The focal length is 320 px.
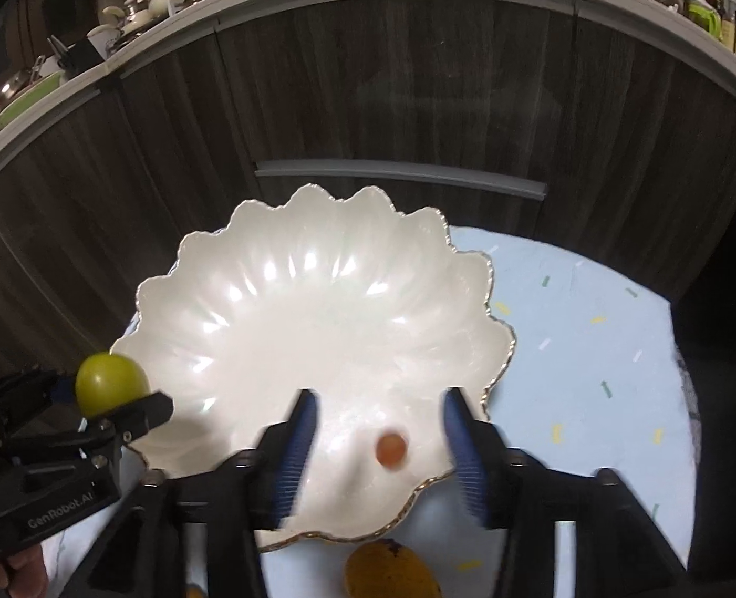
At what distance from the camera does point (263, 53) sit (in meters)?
0.420

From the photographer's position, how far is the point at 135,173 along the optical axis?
65.9 centimetres

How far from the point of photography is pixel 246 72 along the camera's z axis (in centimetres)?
45.4

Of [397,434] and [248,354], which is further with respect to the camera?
[248,354]

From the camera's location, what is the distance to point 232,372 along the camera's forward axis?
0.794 ft

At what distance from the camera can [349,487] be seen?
171 millimetres

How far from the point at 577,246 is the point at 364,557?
63.1 centimetres

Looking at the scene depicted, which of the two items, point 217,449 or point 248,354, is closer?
point 217,449

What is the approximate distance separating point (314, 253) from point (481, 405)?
0.654 ft

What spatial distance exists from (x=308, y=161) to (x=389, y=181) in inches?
6.54

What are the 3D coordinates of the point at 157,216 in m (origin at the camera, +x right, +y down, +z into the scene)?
(-0.616, -0.245, 0.783)

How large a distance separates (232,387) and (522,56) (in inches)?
21.16

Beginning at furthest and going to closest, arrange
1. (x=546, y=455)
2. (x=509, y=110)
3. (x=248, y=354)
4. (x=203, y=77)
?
(x=203, y=77), (x=509, y=110), (x=248, y=354), (x=546, y=455)

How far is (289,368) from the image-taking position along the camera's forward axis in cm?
24.1

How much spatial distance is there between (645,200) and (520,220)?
0.850ft

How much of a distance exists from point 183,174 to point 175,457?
757 mm

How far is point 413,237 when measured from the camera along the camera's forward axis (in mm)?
256

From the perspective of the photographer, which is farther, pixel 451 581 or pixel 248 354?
pixel 248 354

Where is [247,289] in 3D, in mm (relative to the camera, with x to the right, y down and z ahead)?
(-111, -9, 286)

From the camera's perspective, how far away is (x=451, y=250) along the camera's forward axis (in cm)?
23.1

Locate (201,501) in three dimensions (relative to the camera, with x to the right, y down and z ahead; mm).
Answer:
(-42, 49, 61)

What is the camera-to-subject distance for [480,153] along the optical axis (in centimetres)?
47.8

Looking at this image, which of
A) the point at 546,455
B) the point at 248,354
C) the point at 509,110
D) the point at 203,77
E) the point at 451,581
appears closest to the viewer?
the point at 451,581
